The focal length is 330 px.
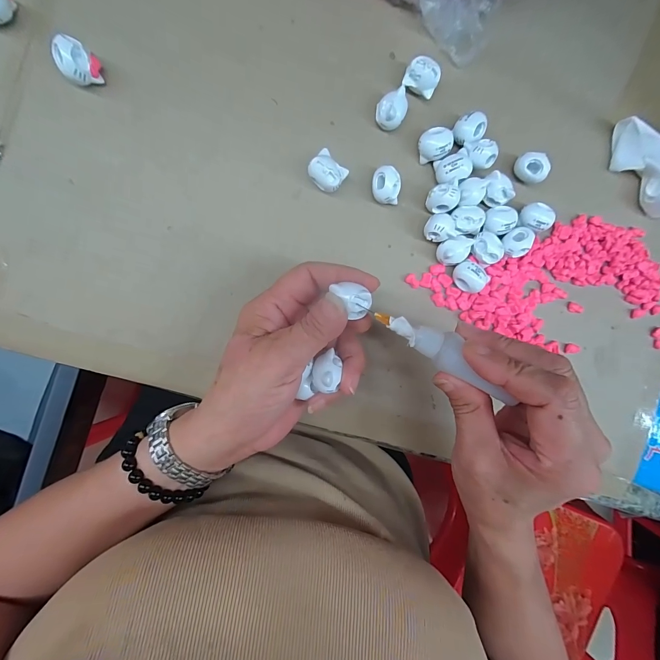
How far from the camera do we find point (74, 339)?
23.1 centimetres

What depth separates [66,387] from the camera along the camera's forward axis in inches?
13.76

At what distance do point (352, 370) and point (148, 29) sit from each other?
277mm

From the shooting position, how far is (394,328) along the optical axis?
7.50 inches

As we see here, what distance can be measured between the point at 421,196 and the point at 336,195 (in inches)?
2.68

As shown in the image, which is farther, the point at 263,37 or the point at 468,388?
the point at 263,37

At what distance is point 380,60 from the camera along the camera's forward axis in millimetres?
258

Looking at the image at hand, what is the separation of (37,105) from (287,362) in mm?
241

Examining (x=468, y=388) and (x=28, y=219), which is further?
(x=28, y=219)

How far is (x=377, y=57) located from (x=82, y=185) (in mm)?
236

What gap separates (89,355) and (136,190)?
0.393ft

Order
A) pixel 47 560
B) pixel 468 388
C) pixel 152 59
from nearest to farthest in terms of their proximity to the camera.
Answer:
pixel 468 388 → pixel 47 560 → pixel 152 59

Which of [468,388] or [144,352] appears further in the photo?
[144,352]

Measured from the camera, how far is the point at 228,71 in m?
0.240

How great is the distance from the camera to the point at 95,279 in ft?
0.751

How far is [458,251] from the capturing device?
0.821ft

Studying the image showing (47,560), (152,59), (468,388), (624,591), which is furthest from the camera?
(624,591)

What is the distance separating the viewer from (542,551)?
23.02 inches

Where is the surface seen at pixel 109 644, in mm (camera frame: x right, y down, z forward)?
(-100, 143, 151)

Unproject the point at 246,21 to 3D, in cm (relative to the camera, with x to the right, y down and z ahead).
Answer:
(-6.0, -22.2, 23.9)

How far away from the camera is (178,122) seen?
0.773 ft

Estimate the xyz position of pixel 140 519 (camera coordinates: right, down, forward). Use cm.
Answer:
(-13.0, 13.0, 22.7)

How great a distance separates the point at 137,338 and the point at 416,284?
0.212 m
